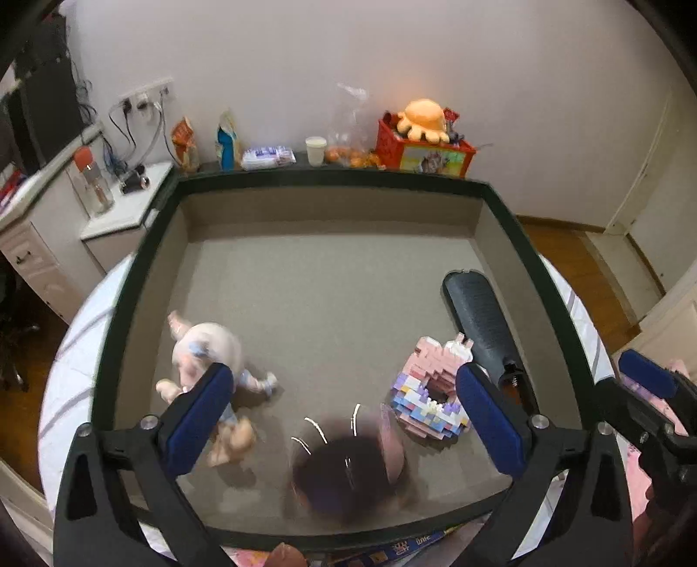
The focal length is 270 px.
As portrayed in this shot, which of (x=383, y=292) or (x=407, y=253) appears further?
(x=407, y=253)

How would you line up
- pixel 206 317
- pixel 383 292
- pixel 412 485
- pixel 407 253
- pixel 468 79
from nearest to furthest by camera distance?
pixel 412 485 → pixel 206 317 → pixel 383 292 → pixel 407 253 → pixel 468 79

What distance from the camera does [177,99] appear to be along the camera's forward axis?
2.148 ft

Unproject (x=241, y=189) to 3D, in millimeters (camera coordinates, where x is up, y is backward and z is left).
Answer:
(80, -197, 82)

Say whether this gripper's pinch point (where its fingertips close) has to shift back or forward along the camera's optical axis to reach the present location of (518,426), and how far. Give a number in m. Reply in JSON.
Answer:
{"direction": "back", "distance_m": 0.070}

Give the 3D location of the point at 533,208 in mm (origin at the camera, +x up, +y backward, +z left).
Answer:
(527, -1412, -1280)

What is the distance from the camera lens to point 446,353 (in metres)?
0.146

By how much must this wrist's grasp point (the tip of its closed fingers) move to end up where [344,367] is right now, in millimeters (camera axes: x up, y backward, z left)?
(-15, -32, -1)

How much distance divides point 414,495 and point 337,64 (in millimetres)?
1058

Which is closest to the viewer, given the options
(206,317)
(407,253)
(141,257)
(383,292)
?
(141,257)

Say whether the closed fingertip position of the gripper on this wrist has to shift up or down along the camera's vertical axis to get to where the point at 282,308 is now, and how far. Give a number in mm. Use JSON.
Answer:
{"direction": "up", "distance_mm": 20}

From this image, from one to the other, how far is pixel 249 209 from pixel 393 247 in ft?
0.415

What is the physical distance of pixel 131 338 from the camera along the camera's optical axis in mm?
128

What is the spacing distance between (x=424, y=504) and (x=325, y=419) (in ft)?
0.266

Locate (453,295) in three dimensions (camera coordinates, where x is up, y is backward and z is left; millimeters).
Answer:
(-6, -187, -82)

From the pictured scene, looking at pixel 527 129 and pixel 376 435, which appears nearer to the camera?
pixel 376 435

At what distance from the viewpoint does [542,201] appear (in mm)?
1366

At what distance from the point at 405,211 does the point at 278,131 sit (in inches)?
34.61

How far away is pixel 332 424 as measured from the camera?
0.463ft

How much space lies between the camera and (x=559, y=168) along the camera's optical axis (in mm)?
1133

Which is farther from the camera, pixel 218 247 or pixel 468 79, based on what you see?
pixel 468 79

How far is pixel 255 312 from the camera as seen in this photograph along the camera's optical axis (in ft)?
0.590

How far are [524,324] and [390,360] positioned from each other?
0.107 meters

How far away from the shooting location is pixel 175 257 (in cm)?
19.3

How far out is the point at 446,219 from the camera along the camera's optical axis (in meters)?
0.232

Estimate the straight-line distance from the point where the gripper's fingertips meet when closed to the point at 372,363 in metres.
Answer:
0.043

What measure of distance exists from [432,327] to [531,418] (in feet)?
0.402
